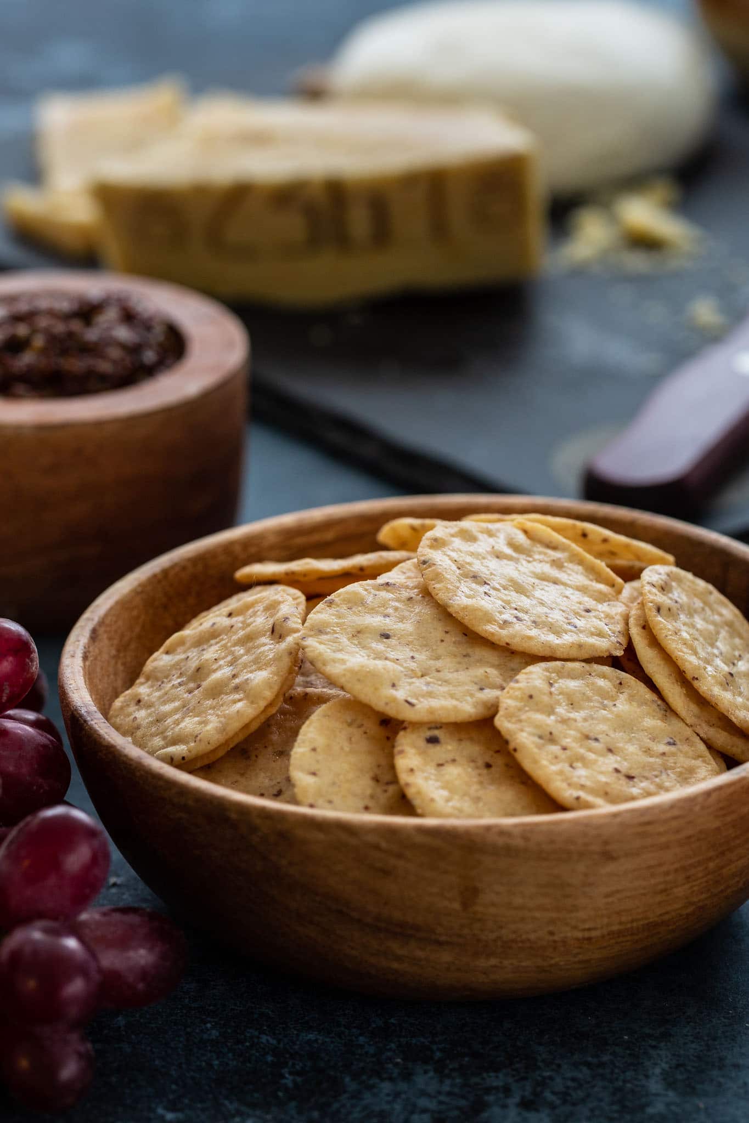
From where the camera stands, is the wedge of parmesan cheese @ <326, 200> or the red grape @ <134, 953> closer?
the red grape
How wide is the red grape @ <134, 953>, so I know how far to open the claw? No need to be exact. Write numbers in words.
two centimetres
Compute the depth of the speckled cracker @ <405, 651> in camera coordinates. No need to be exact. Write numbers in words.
thirty-nine centimetres
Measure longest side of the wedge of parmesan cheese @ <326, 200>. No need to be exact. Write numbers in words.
fourteen centimetres
